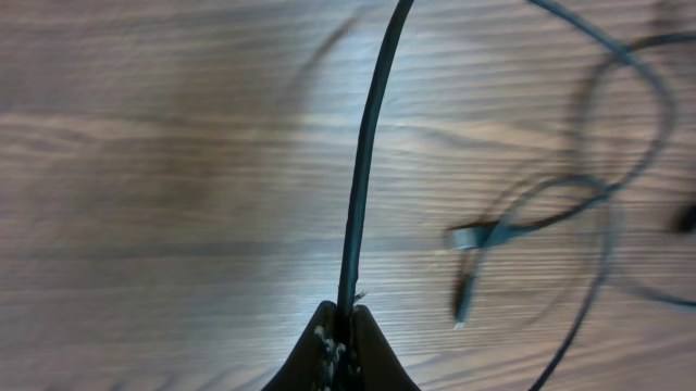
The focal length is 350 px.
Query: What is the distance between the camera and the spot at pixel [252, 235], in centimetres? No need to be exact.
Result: 21 cm.
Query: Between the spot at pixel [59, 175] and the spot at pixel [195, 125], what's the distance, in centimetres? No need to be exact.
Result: 7 cm.
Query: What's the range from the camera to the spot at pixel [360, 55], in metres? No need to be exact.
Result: 0.19 m.
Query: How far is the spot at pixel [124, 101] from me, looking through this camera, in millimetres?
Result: 176 mm.
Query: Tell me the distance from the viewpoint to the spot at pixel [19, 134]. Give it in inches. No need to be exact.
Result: 7 in.
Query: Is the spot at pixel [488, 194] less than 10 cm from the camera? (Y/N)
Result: N.
